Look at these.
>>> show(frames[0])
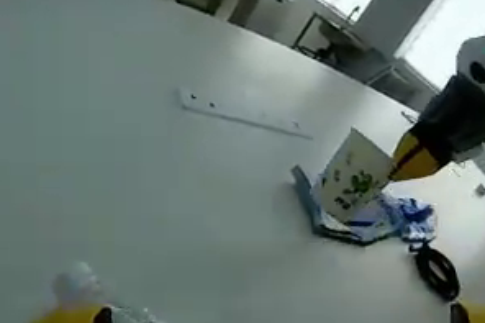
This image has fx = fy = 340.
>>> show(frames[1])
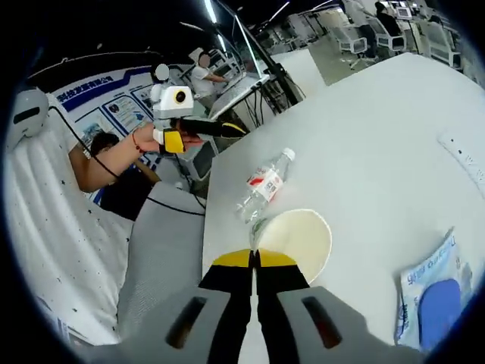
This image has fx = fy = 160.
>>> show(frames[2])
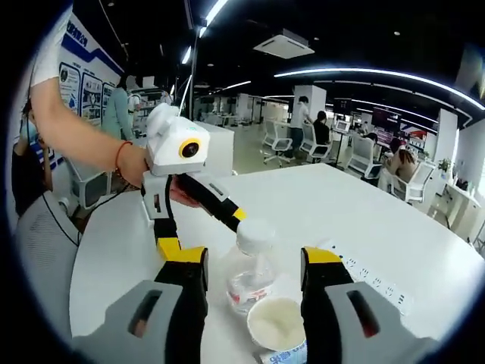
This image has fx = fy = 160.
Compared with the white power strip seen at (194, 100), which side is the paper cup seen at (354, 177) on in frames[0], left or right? right
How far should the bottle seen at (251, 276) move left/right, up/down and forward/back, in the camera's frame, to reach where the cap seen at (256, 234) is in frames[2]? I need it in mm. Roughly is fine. 4 to the right, 49 up and 8 back
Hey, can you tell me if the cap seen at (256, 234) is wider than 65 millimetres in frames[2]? No.
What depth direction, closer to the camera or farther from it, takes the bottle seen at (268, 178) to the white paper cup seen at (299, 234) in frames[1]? closer
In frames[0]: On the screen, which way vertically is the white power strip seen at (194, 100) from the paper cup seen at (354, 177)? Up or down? up
